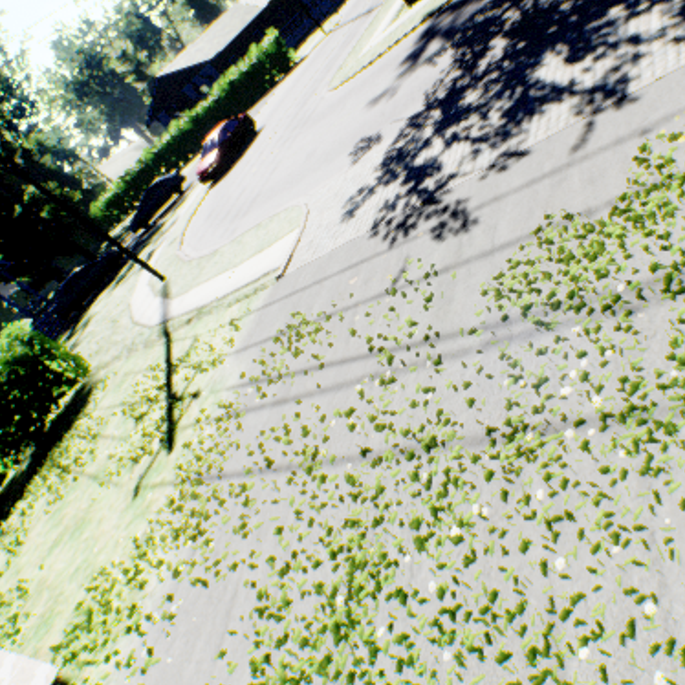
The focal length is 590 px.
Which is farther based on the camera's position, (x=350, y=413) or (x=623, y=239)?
(x=350, y=413)

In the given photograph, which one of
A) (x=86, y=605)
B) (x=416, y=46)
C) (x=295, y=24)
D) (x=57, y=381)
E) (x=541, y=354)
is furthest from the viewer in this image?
(x=295, y=24)

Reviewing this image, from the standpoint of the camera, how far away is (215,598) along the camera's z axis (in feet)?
23.8

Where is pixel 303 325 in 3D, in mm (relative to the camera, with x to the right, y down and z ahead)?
(-623, -356, 10164)

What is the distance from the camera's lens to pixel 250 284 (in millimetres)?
13803

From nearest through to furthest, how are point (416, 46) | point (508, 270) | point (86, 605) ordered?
point (508, 270) < point (86, 605) < point (416, 46)

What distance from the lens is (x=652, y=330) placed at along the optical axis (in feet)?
15.1

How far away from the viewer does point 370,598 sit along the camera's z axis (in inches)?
212

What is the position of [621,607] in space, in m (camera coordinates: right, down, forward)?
(1.74, 1.62, 3.68)

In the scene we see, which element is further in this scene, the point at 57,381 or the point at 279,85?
the point at 279,85

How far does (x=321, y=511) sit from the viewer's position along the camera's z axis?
6.67 metres

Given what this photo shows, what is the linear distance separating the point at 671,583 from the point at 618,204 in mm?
3844

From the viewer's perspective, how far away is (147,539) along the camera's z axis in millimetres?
9458

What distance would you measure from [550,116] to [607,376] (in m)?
5.09

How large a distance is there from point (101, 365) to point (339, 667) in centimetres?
1705

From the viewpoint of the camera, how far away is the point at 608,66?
7.61 metres

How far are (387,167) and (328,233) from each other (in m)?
1.86

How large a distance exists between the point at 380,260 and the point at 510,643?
6364 mm

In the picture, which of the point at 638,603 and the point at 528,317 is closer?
the point at 638,603

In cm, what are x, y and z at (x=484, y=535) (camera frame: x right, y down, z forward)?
(115, 151, 480)

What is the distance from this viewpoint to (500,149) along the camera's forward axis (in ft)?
28.4

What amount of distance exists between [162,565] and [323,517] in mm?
3218

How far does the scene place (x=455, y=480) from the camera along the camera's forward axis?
5320mm
